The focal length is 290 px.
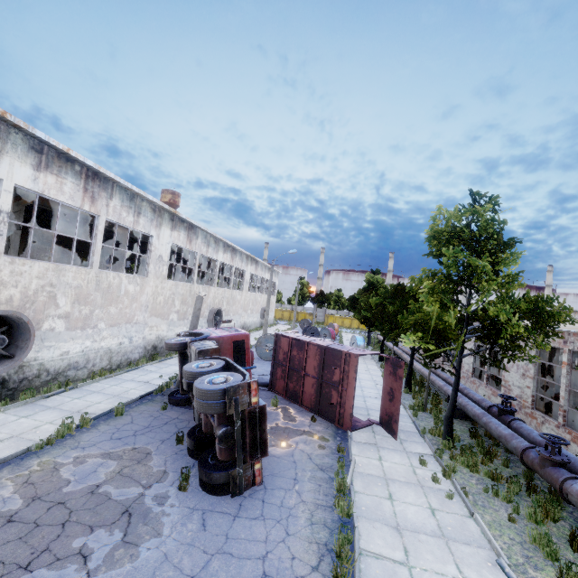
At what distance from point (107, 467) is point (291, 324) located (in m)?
51.5

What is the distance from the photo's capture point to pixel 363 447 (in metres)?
10.4

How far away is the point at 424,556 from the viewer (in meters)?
6.02

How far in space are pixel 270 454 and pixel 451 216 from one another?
35.2 feet

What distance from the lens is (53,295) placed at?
39.9 ft

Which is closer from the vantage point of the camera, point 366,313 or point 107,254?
point 366,313

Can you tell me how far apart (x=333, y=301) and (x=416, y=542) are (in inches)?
2708

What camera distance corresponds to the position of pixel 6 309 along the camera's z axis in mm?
10500

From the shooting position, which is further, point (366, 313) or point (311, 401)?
point (366, 313)

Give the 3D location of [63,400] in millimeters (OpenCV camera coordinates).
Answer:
(-8979, 4444, 11516)

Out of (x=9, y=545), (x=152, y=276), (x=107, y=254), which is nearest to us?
(x=9, y=545)

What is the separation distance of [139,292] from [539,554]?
19.0 meters

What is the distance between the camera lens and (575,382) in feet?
86.2

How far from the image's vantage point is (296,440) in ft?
34.2

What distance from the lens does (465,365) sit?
21000 mm

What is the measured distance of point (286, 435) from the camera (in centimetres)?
1067

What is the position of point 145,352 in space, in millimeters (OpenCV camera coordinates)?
(-9163, 4076, 18500)

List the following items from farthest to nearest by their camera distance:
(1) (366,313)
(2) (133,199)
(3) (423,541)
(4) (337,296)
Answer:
1. (4) (337,296)
2. (1) (366,313)
3. (2) (133,199)
4. (3) (423,541)

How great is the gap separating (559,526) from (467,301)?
665 centimetres

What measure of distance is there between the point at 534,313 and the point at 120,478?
13.4m

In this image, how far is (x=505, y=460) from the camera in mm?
10469

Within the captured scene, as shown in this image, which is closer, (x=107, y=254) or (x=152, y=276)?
(x=152, y=276)

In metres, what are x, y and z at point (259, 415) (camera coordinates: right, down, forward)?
(-0.76, 3.27, 7.46)
